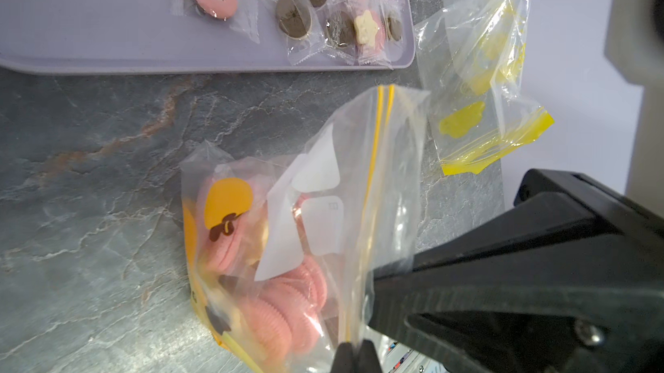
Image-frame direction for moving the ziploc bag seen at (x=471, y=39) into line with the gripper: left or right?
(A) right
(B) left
(B)
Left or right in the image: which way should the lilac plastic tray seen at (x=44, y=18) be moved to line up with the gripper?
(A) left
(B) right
(B)
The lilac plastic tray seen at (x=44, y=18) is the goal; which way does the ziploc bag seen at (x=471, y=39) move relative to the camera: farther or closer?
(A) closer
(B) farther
(A)
